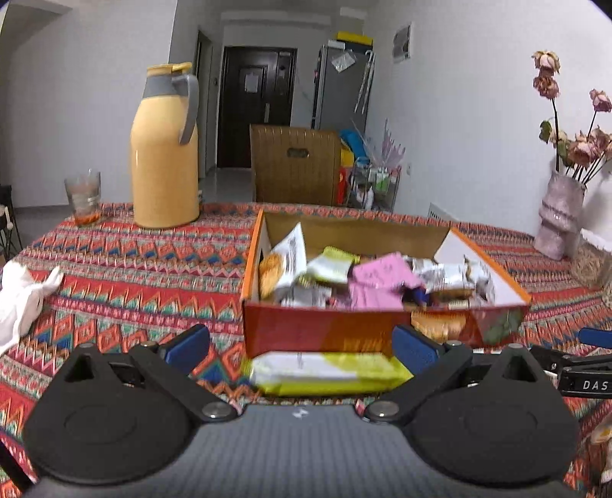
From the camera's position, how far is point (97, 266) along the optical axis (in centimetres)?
35.5

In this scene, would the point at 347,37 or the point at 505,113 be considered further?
the point at 347,37

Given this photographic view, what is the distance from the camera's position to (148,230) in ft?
1.593

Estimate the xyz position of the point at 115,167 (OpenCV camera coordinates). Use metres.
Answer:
(-1.856, -0.885, 2.321)

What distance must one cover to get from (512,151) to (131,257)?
1.293m

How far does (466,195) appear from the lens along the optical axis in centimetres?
121.7

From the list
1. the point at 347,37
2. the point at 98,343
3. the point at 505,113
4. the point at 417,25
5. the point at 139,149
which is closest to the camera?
the point at 98,343

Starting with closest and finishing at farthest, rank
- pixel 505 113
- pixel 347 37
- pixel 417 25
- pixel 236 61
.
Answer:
pixel 505 113, pixel 417 25, pixel 347 37, pixel 236 61

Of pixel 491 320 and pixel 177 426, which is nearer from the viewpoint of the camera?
pixel 177 426

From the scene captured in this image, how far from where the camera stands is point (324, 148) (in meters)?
1.145

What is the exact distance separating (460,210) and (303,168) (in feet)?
2.670

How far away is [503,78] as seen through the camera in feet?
2.725

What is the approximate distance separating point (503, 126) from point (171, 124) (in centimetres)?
122.6

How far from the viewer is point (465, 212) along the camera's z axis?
1231 mm

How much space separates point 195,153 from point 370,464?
1.812 ft

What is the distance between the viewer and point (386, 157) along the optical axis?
2246mm

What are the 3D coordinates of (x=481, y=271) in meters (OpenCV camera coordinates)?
(0.226, 0.020, 0.308)

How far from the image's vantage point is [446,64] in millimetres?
1237

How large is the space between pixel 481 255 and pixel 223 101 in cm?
472.2

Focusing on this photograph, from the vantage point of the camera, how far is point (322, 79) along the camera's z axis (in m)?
2.542

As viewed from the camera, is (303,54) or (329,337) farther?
(303,54)

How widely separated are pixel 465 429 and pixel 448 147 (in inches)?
64.72

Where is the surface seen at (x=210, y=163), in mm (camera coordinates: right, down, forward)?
(-1440, -1457, 4190)
